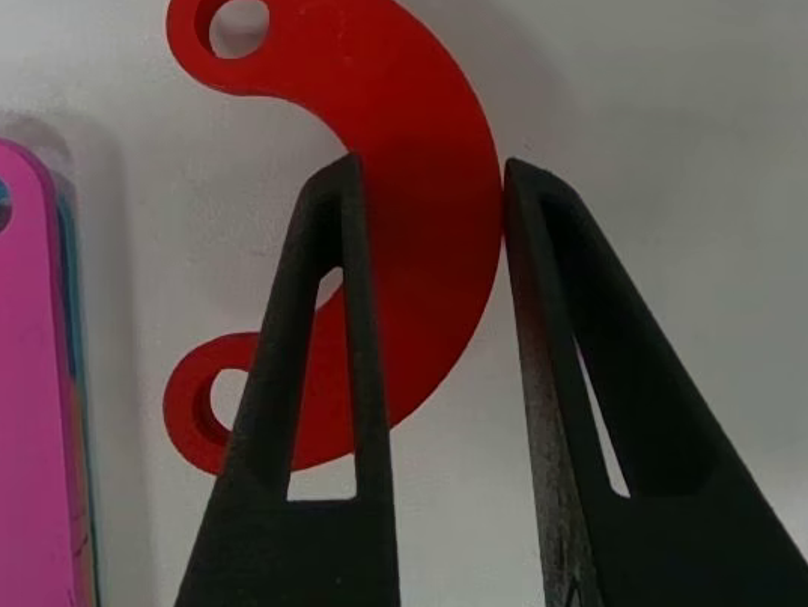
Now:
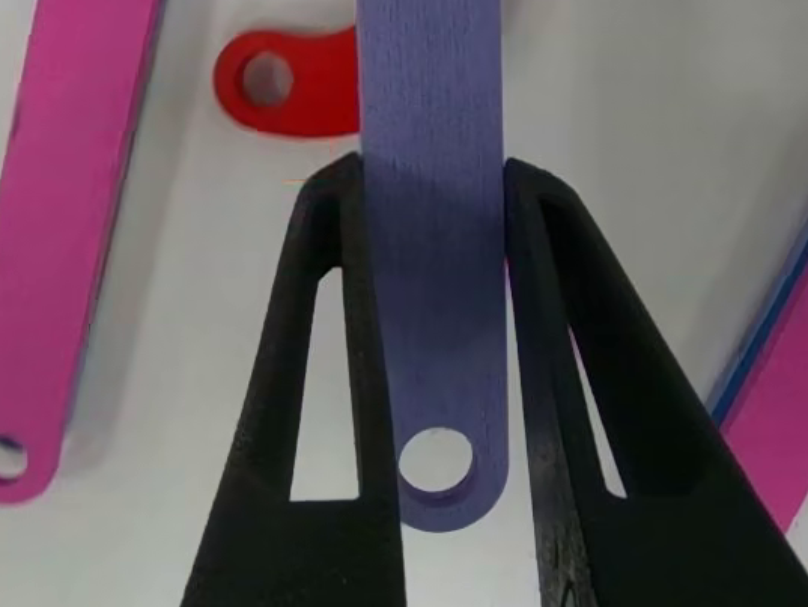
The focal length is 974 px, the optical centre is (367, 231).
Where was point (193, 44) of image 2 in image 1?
[128, 400]
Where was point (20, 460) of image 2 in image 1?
out of view
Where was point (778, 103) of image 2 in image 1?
out of view
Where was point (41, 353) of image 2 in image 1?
out of view
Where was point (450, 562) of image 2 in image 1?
out of view
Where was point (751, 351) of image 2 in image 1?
out of view
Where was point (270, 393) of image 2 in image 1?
on the gripper
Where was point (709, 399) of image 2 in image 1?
out of view
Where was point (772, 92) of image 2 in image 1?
out of view
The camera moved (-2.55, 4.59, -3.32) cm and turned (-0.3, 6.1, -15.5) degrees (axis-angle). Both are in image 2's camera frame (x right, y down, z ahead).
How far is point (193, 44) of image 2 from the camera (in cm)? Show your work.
Same point in image 1: (128, 400)
Lens distortion: small
Corrected for the turn = (128, 400) rotated by (0.3, -6.1, 15.5) degrees = (-22, 314)
Disparity in y = 314 - 44 = 270 px
Pixels from centre = 314 - 231 = 83 px
Depth = (focal length * move down - pixels from centre * move ahead) / disparity = (974 * 4.59 - 83 * (-3.32)) / 270 = (4470.66 - (-275.56)) / 270 = 4746.22 / 270 = 17.6 cm
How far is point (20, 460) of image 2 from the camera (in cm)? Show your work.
Same point in image 1: out of view, so can't triangulate
Depth by eye ≈ 18.2 cm
